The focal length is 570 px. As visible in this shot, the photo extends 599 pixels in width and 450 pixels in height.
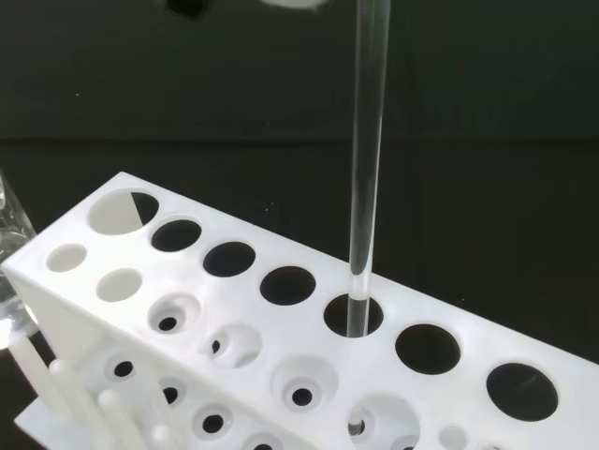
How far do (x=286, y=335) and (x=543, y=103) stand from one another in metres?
0.347

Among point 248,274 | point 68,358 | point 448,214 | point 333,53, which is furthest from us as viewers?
point 333,53

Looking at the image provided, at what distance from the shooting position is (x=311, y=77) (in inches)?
19.97

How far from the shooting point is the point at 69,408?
263 millimetres

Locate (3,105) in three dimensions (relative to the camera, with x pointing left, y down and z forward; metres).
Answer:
(0.261, -0.105, 0.503)

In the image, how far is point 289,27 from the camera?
0.580 m

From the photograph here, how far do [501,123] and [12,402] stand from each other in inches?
14.64

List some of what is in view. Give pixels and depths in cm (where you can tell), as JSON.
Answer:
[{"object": "glass rod", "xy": [366, 158]}, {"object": "white test tube rack", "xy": [234, 319], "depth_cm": 20.8}]

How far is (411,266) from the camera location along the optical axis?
340 millimetres

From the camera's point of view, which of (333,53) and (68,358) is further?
(333,53)

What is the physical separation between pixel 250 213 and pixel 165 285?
16.5 cm

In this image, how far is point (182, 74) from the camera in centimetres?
52.5

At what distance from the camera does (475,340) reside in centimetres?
19.3

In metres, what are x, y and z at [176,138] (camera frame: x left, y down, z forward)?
(0.099, -0.069, 0.452)

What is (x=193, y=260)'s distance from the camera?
0.230m

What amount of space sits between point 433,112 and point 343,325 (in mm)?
289

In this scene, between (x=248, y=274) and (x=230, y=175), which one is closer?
(x=248, y=274)

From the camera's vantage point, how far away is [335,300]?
21.5 cm
